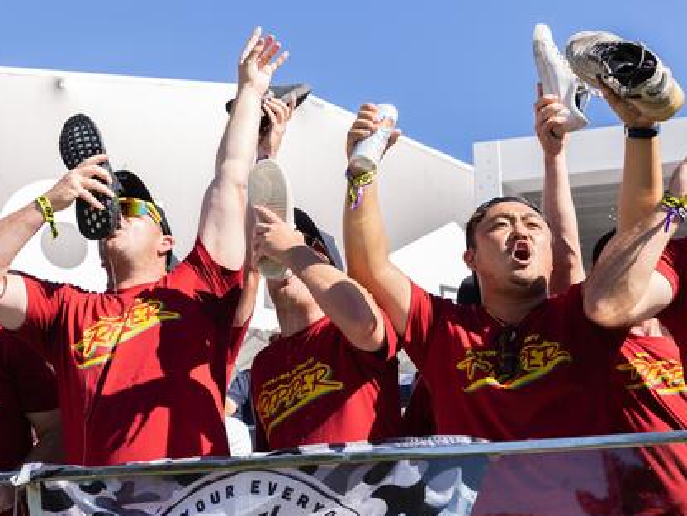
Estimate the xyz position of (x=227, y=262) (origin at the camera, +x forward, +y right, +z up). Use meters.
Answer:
(4.09, -0.36, -0.01)

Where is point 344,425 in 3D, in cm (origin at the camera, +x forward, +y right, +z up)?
(374, 0, -47)

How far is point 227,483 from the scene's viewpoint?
3.01 meters

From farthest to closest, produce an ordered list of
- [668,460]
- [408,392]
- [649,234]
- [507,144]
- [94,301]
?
[507,144] > [408,392] > [94,301] > [649,234] > [668,460]

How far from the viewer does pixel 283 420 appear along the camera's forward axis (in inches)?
152

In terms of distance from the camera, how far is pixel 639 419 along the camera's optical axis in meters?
3.72

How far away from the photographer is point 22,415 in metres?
4.26

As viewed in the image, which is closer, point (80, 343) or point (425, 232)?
point (80, 343)

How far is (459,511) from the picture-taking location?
2877 mm

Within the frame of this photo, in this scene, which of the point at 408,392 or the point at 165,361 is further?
the point at 408,392

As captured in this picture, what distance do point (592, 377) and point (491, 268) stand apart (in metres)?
0.47

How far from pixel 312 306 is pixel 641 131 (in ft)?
3.94

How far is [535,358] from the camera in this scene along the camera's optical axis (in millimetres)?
3512

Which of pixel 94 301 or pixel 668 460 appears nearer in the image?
pixel 668 460

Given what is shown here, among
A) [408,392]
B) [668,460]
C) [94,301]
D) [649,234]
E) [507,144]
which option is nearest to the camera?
[668,460]

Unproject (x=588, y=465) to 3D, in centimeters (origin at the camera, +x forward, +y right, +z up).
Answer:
(277, 51, -43)

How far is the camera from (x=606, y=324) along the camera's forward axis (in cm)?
340

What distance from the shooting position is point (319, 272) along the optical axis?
3674 millimetres

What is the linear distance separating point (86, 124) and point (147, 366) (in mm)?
891

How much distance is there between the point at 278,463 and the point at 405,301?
88cm

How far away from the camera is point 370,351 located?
12.3 ft

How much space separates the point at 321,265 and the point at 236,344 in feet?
1.79

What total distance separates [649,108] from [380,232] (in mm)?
838
